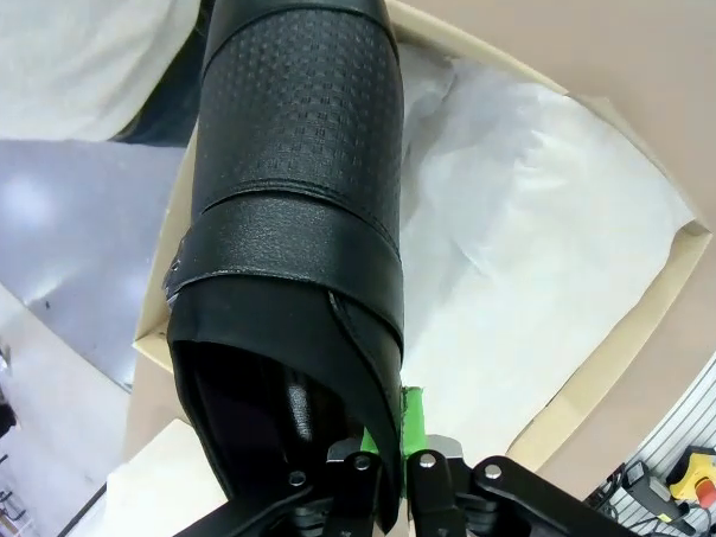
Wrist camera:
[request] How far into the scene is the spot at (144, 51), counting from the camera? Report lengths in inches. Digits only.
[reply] 16.0
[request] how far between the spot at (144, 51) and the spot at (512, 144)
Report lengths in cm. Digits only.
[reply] 41.6
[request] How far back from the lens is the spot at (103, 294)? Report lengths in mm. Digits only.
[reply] 1679
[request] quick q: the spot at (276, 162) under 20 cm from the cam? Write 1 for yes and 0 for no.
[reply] 1
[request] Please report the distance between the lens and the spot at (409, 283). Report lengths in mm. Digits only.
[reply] 277
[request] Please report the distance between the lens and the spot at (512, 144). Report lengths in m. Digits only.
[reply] 0.238
